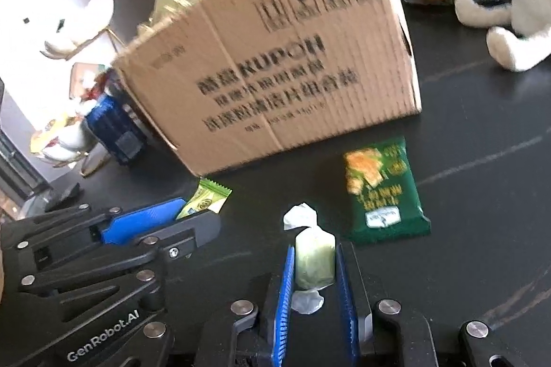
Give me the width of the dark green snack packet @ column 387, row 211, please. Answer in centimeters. 4.4 cm
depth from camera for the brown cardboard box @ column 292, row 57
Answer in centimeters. 19.9 cm
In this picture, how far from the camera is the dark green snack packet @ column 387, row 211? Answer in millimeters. 178 mm
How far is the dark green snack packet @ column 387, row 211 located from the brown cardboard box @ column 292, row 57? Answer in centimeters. 12.6 cm
